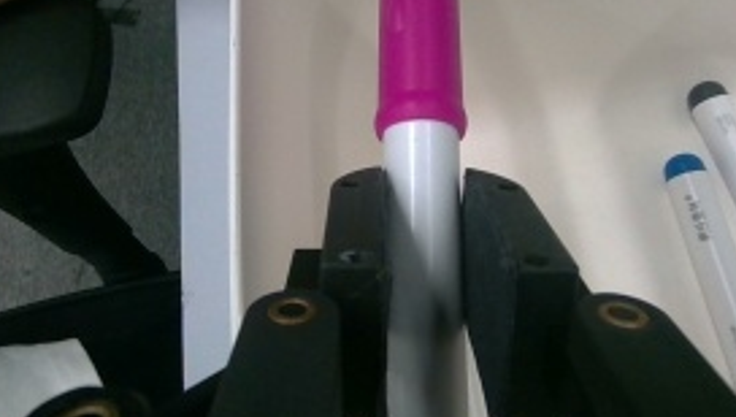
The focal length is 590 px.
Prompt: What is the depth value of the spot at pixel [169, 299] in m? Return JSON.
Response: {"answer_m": 0.425}

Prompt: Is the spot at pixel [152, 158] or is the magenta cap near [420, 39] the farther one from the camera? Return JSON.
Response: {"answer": "spot at pixel [152, 158]"}

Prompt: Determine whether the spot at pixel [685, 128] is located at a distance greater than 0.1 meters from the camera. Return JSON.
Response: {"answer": true}

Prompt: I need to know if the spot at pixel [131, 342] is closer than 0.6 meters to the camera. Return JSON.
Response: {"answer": true}

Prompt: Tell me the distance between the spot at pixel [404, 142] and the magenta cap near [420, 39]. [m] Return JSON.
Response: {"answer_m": 0.027}

